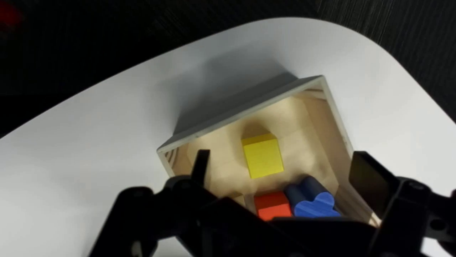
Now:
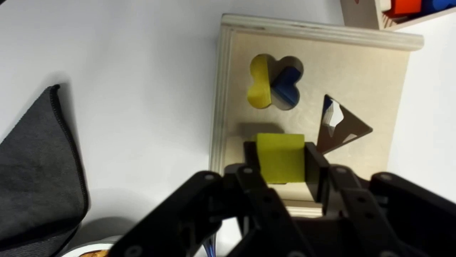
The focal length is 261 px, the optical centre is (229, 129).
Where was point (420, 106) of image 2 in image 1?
out of view
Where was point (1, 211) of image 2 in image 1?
out of view
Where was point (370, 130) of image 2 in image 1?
out of view
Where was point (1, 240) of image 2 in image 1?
out of view
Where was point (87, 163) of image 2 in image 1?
out of view
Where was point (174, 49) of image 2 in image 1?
out of view
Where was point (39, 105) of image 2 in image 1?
out of view
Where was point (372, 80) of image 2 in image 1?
out of view
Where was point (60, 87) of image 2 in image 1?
out of view
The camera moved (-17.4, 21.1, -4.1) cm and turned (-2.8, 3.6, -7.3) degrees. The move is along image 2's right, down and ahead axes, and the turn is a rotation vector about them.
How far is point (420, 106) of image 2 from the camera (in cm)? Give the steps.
Same point in image 1: out of view, so can't triangulate
Depth by eye: about 34.2 cm
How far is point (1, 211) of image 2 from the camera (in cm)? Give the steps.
Same point in image 1: out of view, so can't triangulate
Depth by eye: about 32.0 cm
